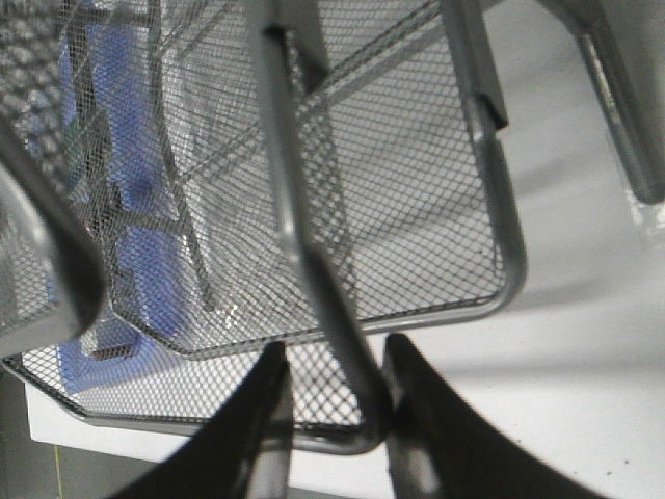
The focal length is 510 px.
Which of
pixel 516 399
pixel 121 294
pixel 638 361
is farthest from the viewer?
pixel 121 294

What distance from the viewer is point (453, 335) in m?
0.221

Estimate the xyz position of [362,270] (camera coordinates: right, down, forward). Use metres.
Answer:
(0.017, 0.017, 0.258)

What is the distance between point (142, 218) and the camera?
321 mm

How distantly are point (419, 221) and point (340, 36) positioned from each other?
101mm

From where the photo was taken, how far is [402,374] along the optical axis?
93 millimetres

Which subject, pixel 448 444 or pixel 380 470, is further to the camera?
pixel 380 470

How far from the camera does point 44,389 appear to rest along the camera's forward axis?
0.265 metres

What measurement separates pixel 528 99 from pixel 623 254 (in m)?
0.065

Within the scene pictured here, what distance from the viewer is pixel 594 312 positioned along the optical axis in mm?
179

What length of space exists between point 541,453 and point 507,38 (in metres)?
0.158

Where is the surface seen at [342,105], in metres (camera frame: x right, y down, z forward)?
(0.007, -0.067, 0.261)

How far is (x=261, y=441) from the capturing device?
0.079 m

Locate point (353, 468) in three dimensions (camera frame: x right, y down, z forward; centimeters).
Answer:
(1.3, 12.1, 27.1)

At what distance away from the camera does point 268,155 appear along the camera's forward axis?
0.253 feet

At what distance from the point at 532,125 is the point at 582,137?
0.019 meters

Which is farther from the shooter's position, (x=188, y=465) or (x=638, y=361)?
(x=638, y=361)

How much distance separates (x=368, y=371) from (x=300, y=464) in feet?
0.813

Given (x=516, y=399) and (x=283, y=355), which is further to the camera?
(x=516, y=399)

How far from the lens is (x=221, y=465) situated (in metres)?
0.068

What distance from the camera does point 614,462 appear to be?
0.578 ft

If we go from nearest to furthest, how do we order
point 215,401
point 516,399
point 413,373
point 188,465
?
point 188,465 < point 413,373 < point 516,399 < point 215,401

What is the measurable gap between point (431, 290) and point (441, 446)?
0.161 m
